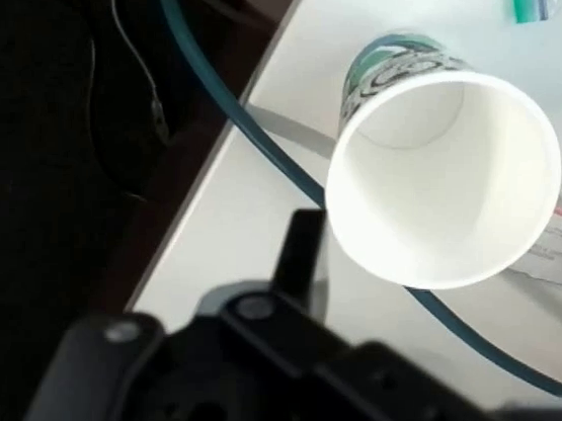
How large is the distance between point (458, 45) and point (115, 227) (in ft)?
3.58

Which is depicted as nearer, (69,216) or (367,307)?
(367,307)

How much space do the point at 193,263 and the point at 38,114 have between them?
941mm

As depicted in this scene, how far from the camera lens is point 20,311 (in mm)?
1452

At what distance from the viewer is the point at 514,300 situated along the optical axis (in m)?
0.43

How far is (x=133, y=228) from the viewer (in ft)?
4.48

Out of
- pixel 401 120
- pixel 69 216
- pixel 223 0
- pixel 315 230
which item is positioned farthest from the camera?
pixel 69 216

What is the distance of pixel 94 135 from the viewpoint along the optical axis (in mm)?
1294

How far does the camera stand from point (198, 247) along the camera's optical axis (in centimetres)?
41.5

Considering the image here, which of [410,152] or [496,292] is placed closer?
[410,152]

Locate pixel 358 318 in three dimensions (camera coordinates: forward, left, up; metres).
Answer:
(0.438, -0.046, -0.063)

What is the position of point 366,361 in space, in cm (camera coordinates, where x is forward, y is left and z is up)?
(9.6, -1.1, -1.9)

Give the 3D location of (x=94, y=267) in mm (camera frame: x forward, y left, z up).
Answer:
(1415, 330, -101)

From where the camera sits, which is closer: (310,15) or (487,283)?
(310,15)

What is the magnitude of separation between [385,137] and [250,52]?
88.8cm

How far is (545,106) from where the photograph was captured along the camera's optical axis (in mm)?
371

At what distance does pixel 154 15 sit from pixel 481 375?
917mm

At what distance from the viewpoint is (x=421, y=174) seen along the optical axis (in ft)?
1.20

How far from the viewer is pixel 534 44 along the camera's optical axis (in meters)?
0.35

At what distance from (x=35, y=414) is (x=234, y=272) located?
325 millimetres

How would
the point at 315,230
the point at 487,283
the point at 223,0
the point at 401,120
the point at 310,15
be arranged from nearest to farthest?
the point at 315,230
the point at 310,15
the point at 401,120
the point at 487,283
the point at 223,0

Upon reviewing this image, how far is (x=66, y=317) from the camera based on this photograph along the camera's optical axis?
146.2cm

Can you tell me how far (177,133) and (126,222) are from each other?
0.20m
